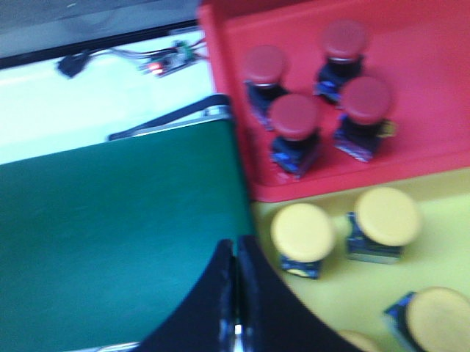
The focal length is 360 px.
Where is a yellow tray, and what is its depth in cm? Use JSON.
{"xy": [353, 291], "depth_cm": 28.3}
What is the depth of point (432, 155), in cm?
31.9
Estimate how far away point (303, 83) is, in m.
0.371
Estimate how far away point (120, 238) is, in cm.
25.4
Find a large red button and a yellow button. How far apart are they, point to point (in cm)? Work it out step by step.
Large red button: pixel (294, 113), depth ≈ 26.8 cm
Yellow button: pixel (302, 232), depth ≈ 23.1 cm
Difference in the image plane ≈ 8.2 cm
Depth difference = 26.8 − 23.1 = 3.7 cm
Distance = √(difference in the image plane² + depth difference²) = √(8.2² + 3.7²) = 9.0 cm
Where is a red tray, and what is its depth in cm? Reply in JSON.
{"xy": [418, 51], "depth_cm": 36.7}
